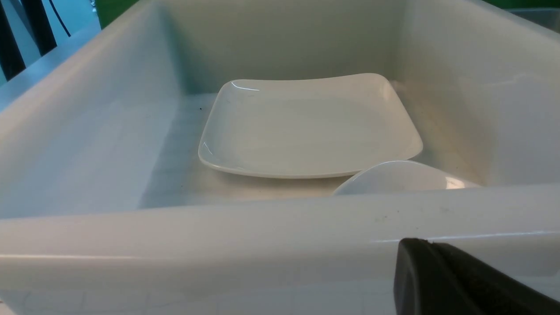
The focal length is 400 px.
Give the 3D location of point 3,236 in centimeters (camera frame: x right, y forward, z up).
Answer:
(-10.3, 14.8, -2.9)

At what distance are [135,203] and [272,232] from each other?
10.54 inches

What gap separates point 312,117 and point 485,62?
0.201m

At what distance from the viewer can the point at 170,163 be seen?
0.433 meters

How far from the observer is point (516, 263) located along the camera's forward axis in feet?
0.471

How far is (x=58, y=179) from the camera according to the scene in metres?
0.264

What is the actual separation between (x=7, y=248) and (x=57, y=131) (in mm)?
145

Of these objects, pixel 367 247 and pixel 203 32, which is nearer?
pixel 367 247

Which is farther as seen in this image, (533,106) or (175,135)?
(175,135)

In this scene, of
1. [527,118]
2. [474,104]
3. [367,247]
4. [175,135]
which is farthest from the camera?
[175,135]

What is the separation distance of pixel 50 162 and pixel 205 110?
297 mm

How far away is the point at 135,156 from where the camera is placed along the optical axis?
0.388 meters

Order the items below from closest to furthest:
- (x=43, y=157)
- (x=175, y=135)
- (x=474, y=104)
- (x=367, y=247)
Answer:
(x=367, y=247), (x=43, y=157), (x=474, y=104), (x=175, y=135)

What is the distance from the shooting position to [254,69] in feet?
1.922

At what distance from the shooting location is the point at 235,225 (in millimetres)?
147

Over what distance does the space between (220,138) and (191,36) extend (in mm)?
182

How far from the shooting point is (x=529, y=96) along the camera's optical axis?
0.312 meters

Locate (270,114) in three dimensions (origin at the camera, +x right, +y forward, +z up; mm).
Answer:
(-12, 513, 55)

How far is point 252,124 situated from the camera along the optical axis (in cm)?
49.1

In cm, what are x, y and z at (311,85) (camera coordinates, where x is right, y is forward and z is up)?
(4.5, 57.4, 10.3)

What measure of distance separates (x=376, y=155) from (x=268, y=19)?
25.0 centimetres

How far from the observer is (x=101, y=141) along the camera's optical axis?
1.075 ft
